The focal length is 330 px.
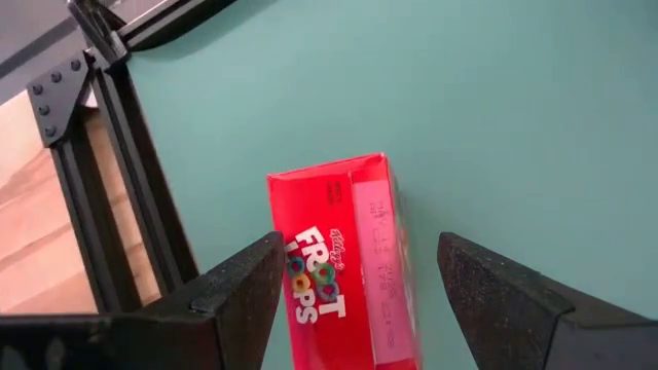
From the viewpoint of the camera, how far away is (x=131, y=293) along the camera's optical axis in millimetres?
247

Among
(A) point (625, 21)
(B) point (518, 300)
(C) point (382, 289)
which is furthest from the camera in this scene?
(A) point (625, 21)

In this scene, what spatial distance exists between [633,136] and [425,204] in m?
0.131

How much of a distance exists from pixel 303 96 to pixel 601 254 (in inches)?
8.55

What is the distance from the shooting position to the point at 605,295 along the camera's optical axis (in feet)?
0.641

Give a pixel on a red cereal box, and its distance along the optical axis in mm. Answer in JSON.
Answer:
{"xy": [344, 256], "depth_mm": 108}

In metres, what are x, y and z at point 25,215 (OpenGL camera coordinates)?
(-0.260, -0.023, -0.280)

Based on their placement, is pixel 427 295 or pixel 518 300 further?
pixel 427 295

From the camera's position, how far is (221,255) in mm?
240

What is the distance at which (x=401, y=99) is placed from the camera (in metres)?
0.232

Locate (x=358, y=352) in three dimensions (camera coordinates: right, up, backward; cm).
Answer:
(0.8, -5.2, -10.5)

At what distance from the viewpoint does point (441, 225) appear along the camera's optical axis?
0.713 feet

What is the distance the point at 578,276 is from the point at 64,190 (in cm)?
37.1

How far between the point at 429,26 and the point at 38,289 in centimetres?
36.7

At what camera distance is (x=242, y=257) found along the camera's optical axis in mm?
84

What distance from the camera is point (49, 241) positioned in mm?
268

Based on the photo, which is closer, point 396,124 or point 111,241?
point 396,124

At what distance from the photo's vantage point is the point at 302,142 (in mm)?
241
